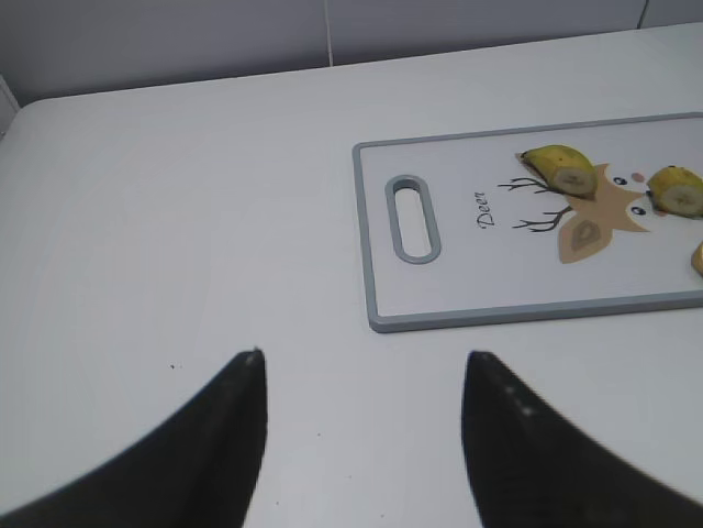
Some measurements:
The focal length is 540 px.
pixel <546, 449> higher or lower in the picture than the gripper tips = Lower
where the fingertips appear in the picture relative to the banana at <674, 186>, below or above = Below
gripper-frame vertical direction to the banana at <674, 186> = Down
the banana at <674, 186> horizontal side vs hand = Right
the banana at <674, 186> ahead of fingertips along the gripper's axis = 340 millimeters
